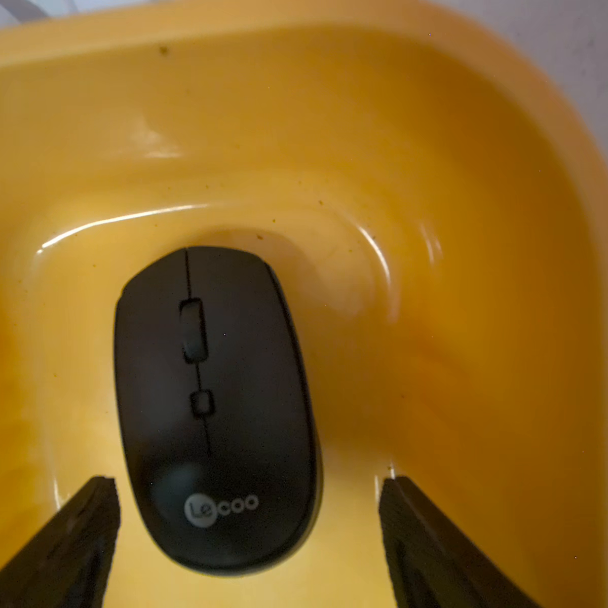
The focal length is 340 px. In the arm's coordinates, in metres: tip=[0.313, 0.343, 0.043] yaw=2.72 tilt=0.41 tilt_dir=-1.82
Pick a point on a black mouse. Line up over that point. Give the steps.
Black mouse: at (213, 393)
Going straight down, the gripper lands at: (258, 497)
Offset right in the picture ≈ -0.012 m
Offset up in the picture ≈ 0.029 m
Picture right, in the arm's axes = (cos(yaw), sin(yaw)) = (cos(2.72), sin(2.72)) = (-0.912, 0.409)
Picture up, in the arm's axes = (-sin(yaw), cos(yaw)) = (-0.409, -0.912)
Move = offset right × picture right + offset up × picture up = -0.012 × (-0.912, 0.409) + 0.029 × (-0.409, -0.912) = (-0.001, -0.031) m
Target = tip + move = (0.313, 0.343) + (-0.001, -0.031) = (0.312, 0.312) m
Distance to move = √((-0.001)² + (-0.031)²) = 0.031 m
Lined up to begin with (within 0.02 m)? 0.031 ≥ 0.02, so no
